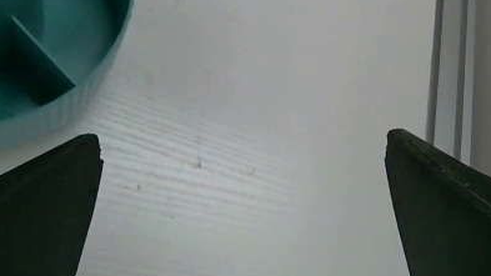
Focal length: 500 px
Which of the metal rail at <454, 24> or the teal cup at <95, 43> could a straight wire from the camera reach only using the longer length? The metal rail
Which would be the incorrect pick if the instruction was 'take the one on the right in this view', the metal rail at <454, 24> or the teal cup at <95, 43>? The teal cup
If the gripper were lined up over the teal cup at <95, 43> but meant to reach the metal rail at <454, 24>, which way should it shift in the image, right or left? Right
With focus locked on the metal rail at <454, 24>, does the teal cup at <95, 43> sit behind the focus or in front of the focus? In front of the focus
